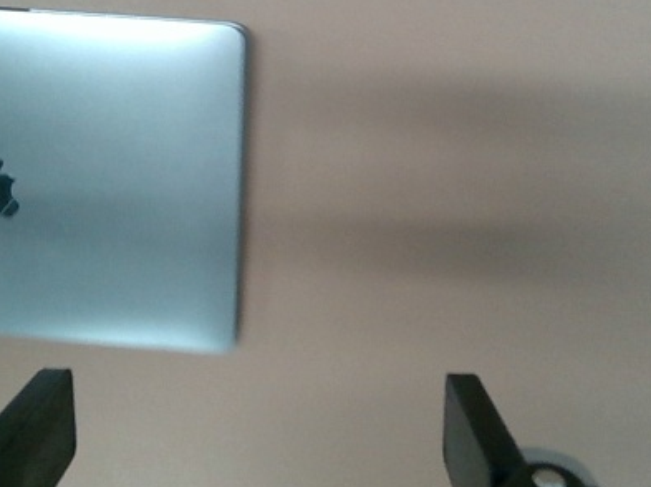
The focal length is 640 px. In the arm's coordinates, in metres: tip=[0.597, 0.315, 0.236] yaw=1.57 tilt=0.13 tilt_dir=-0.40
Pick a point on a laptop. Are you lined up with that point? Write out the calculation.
Laptop: at (25, 173)
Spot straight below the gripper: (305, 161)
Error right in the picture ≈ -0.172 m
Error up in the picture ≈ -0.005 m
Picture right, in the arm's axes = (cos(yaw), sin(yaw)) = (cos(1.57), sin(1.57)) = (0.001, 1.000)
Picture up, in the arm's axes = (-sin(yaw), cos(yaw)) = (-1.000, 0.001)
Move = error right × picture right + error up × picture up = -0.172 × (0.001, 1.000) + (-0.005) × (-1.000, 0.001) = (0.005, -0.172) m
New position = tip + move = (0.597, 0.315) + (0.005, -0.172) = (0.602, 0.143) m
Length of the move = √(0.005² + (-0.172)²) = 0.172 m
Lined up (within 0.02 m)? 0.172 ≥ 0.02, so no
